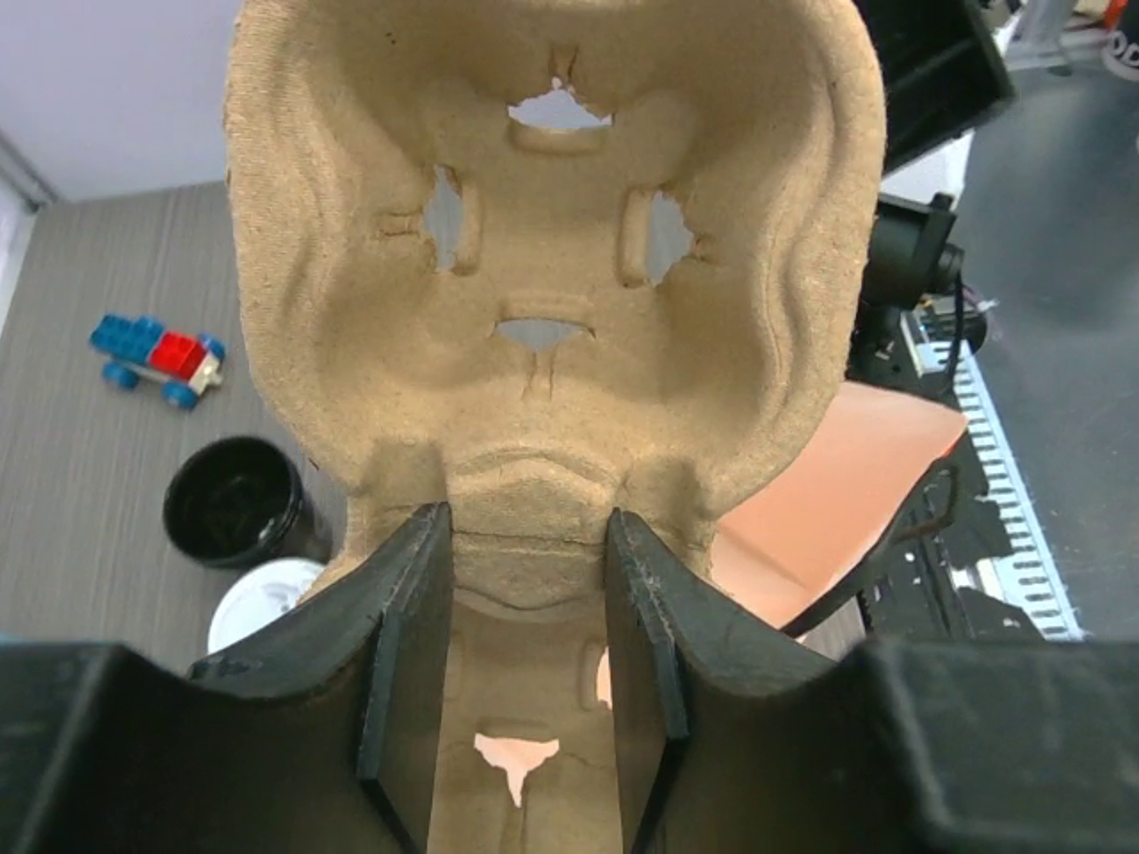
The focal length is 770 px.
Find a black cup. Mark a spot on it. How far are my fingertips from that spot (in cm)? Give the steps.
Where the fingertips would meet: at (524, 524), depth ~ 14.9 cm
Black cup: at (241, 516), depth ~ 55.5 cm
Ahead = object depth - fingertip depth = 55.5 - 14.9 = 40.6 cm
Right of the fingertips ~ -21.2 cm
Down from the fingertips ~ 4.4 cm
Straight-line distance = sqrt(ahead**2 + right**2 + down**2) = sqrt(40.6**2 + (-21.2)**2 + 4.4**2) = 46.0 cm
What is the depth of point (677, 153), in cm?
15.1
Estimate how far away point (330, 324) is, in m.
0.139
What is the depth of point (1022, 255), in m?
0.624
